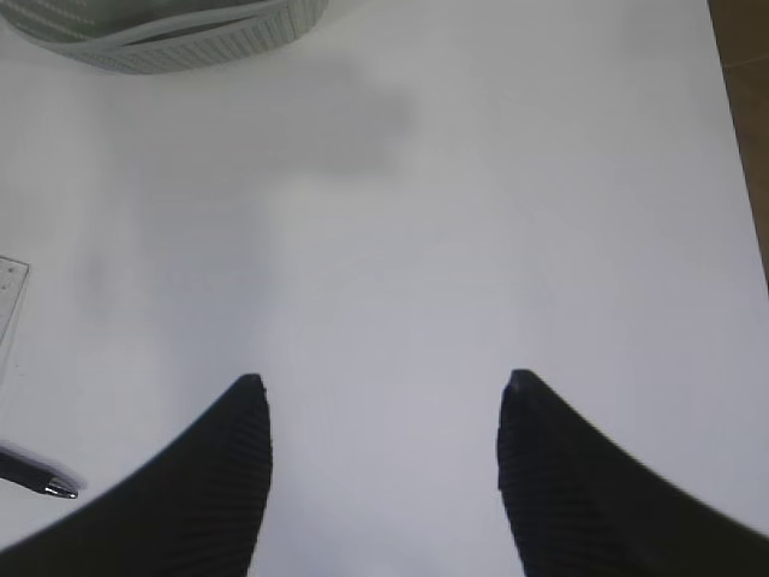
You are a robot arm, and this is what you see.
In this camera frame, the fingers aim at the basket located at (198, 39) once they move up.
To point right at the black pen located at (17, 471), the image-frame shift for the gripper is down.
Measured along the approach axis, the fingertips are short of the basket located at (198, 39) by seventeen centimetres.
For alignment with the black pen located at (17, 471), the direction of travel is left.
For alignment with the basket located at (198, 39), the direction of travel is left.
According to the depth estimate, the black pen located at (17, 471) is thirty-three centimetres from the camera.
